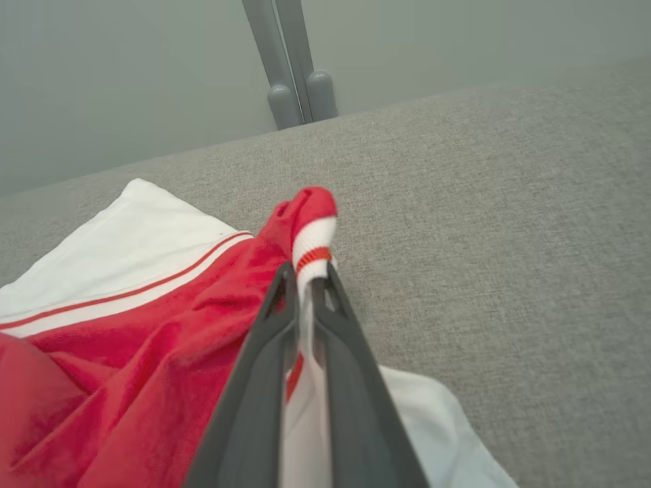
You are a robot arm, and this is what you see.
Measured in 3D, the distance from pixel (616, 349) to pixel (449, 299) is 6.0 cm.
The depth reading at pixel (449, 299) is 15.0 cm.
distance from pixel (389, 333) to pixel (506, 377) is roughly 4.4 cm
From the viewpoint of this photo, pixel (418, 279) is 15.8 cm away.
